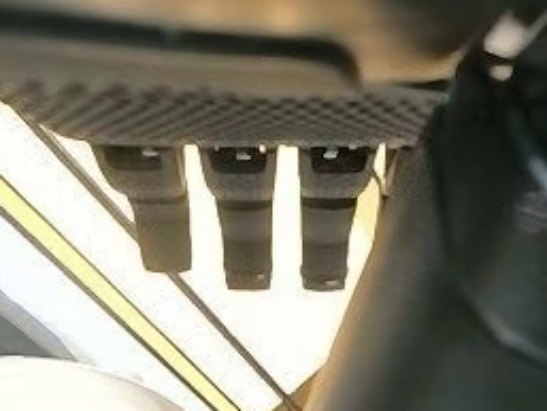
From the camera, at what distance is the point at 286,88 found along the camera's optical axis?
0.064 m

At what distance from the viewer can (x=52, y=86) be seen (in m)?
0.066

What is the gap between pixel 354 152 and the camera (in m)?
0.104

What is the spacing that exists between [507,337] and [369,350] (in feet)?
0.041

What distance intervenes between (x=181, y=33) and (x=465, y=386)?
1.42 inches

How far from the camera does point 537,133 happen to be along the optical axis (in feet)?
0.169

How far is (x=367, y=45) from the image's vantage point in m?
0.057

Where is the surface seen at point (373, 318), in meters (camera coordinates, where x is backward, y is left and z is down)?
(-0.054, -0.009, 0.010)

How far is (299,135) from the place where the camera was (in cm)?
7.8

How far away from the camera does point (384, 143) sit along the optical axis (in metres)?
0.082

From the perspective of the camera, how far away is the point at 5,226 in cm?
56.3

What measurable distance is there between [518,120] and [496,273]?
0.040ft

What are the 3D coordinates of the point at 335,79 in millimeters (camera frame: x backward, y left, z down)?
(-61, -6, -11)

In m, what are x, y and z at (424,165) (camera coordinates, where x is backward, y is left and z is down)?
(-0.055, -0.013, -0.003)

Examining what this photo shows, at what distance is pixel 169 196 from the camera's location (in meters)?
0.133
